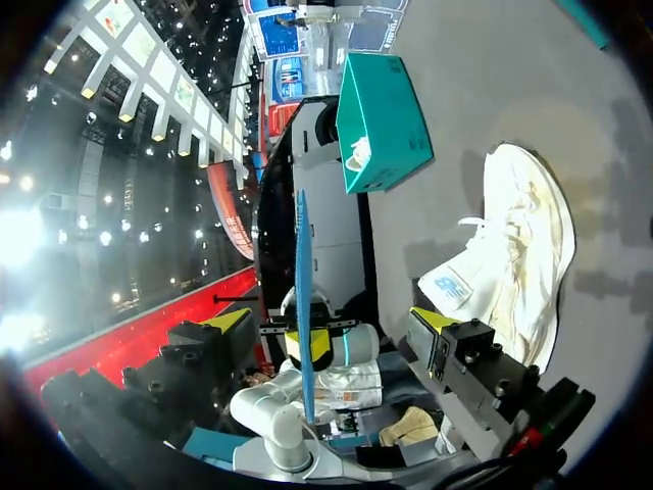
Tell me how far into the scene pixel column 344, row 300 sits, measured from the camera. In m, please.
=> ~2.66 meters
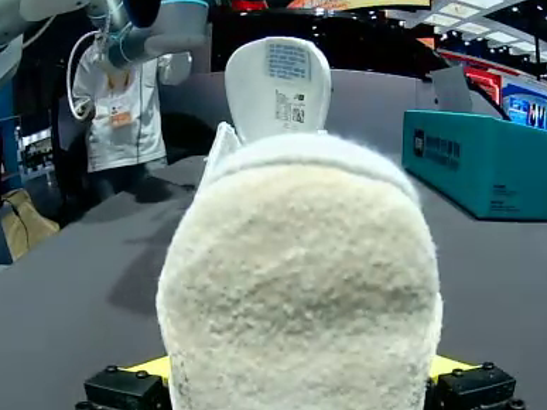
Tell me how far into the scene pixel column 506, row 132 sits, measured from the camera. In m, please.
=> ~0.29 meters
